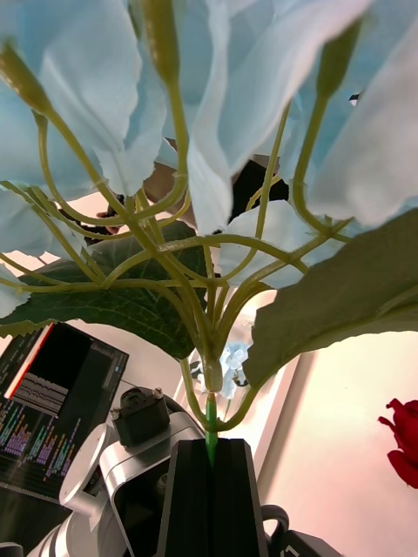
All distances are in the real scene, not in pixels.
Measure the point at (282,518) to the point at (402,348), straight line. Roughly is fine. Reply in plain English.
A straight line from the point at (282,518) to the point at (402,348) would be 34 centimetres long.
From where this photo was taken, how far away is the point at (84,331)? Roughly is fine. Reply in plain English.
The distance from the camera to the point at (84,331) comes out to 207 centimetres.
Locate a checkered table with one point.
I can't tell, because I don't see any checkered table.
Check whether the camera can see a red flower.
Yes.
